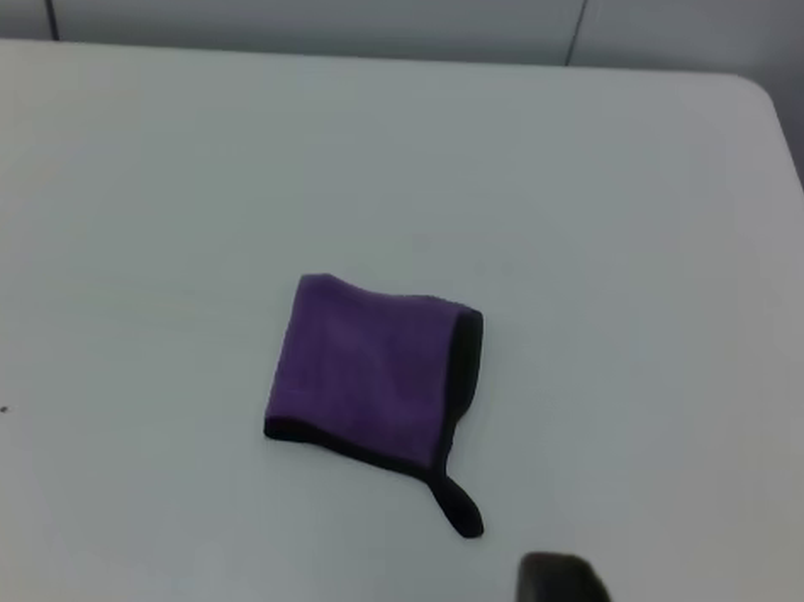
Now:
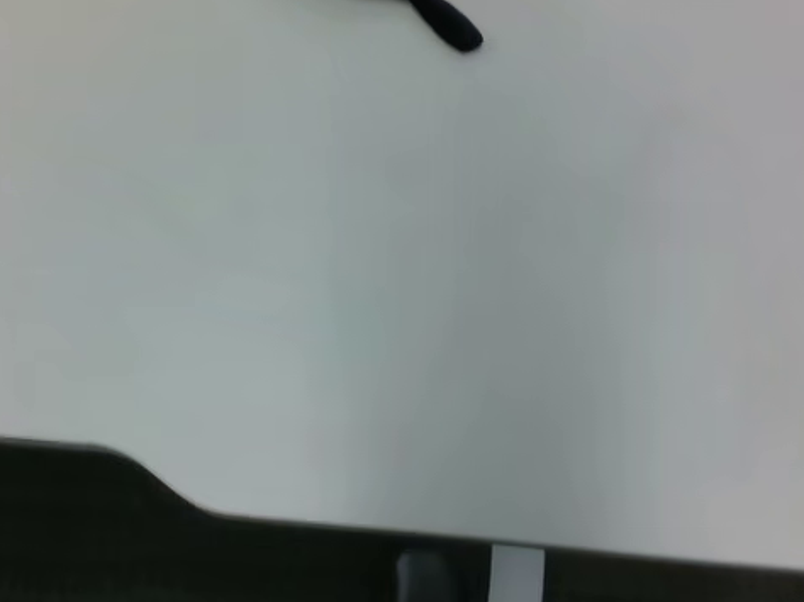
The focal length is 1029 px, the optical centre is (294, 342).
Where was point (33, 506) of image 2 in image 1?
out of view
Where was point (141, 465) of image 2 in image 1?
out of view
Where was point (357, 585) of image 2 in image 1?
out of view
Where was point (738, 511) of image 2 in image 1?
out of view
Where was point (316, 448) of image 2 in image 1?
out of view
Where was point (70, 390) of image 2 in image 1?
out of view
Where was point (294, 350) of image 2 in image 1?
out of view
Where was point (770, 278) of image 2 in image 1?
out of view
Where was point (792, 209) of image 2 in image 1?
out of view
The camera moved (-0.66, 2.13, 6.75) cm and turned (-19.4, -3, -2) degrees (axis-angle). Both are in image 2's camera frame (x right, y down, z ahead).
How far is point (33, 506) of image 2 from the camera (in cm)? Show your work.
In image 1: out of view, so can't triangulate
Depth ~ 45.4 cm
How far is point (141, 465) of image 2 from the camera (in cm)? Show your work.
In image 1: out of view, so can't triangulate
Depth ~ 45.6 cm
